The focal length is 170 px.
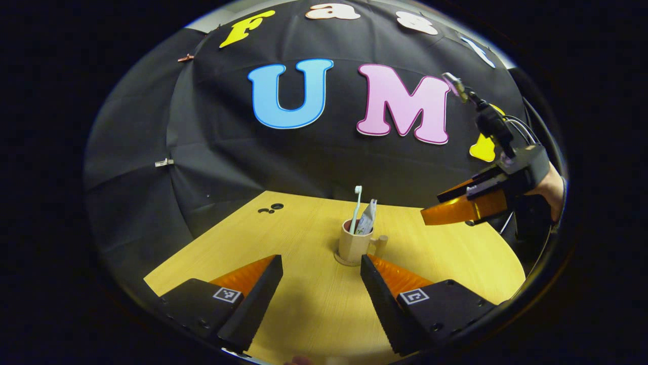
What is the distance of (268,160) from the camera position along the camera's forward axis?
0.66 meters

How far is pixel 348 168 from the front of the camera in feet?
2.02

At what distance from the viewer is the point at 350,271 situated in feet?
1.13

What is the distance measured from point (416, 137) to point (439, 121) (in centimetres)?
12.6

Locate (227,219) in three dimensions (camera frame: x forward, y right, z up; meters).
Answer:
(0.516, -0.361, -0.136)

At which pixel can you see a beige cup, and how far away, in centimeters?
(353, 246), 34.8 centimeters

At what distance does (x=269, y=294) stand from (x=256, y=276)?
0.84 inches

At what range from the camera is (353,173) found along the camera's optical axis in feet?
2.05

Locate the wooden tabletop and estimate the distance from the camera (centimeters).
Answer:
(445,259), 34.0 centimeters

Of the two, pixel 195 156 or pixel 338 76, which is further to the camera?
pixel 195 156

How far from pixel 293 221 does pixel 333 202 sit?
22.6 cm

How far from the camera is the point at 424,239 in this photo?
44.9cm

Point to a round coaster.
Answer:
(341, 261)

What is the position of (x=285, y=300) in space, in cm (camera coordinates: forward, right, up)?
(24.9, -7.9, -26.6)

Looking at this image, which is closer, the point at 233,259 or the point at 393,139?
the point at 233,259

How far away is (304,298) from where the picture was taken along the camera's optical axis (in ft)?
0.86

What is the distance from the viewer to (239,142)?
61.6cm

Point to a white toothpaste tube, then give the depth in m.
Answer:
(367,217), 0.363 m

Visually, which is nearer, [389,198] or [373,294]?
[373,294]

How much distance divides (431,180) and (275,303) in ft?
2.32

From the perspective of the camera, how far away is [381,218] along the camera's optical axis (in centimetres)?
58.5
